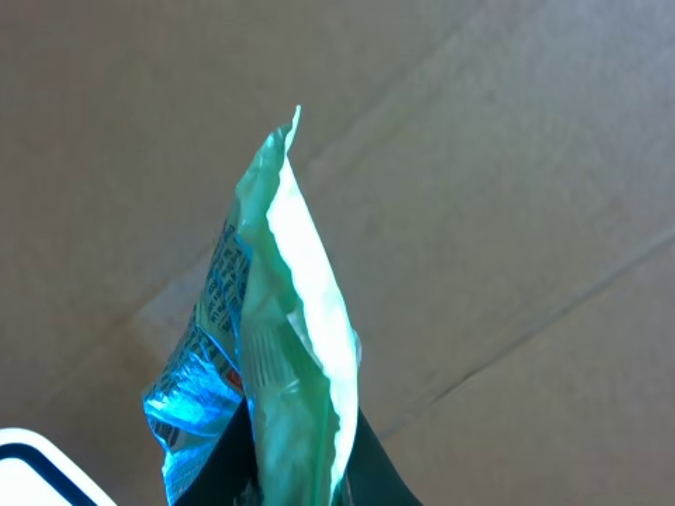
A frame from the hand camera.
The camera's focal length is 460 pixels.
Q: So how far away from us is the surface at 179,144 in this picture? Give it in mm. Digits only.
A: 235
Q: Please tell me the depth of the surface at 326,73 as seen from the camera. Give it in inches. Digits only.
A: 8.8
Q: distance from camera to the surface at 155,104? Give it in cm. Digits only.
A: 23.1
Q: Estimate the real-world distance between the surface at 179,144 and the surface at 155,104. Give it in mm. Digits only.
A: 24
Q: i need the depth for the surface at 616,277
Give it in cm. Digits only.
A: 23.5
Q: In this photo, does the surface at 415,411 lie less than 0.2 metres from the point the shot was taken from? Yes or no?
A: no
